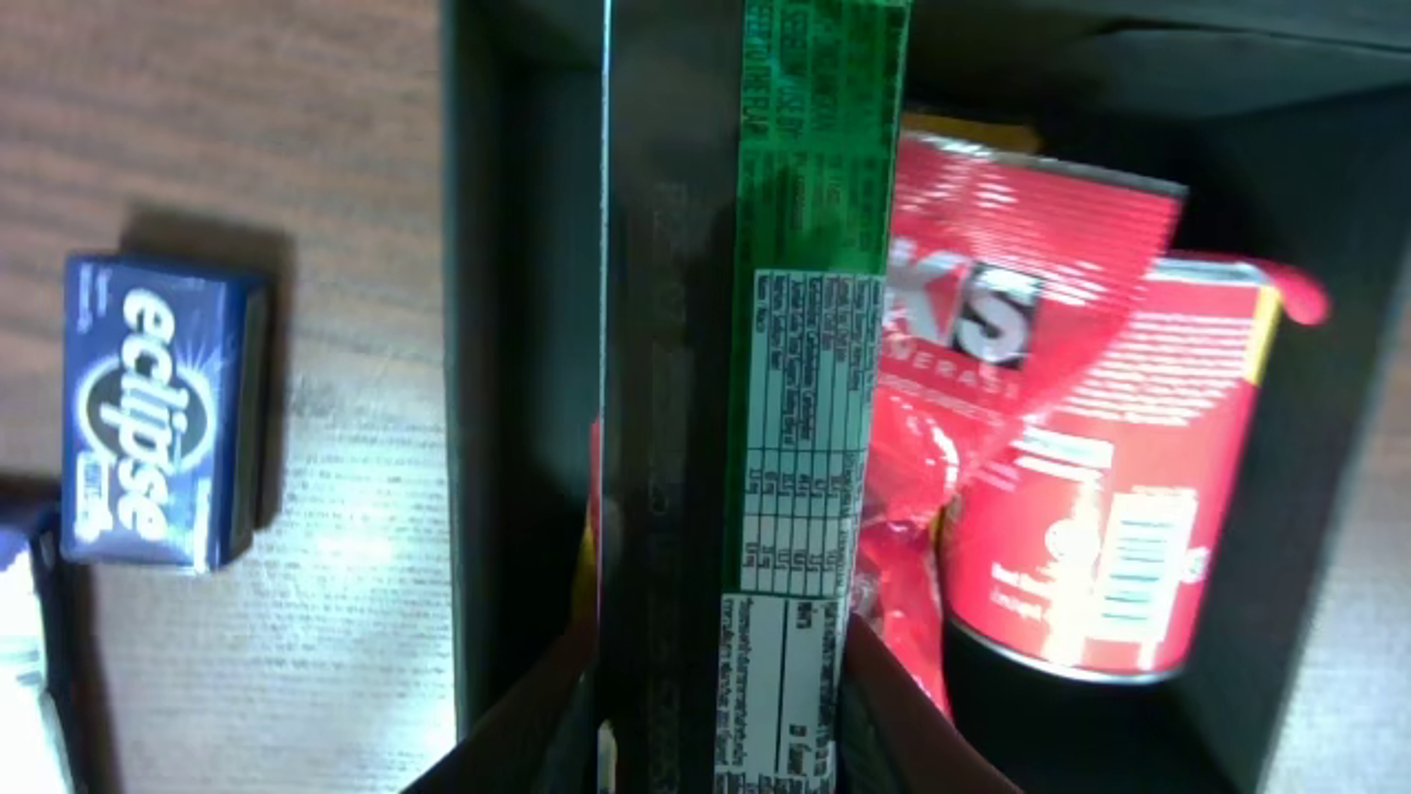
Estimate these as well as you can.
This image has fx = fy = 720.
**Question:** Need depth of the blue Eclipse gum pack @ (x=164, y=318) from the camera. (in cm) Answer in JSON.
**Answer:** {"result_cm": 16.8}

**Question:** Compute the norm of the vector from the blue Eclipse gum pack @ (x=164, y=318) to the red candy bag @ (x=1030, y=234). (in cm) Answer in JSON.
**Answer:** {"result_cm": 19.7}

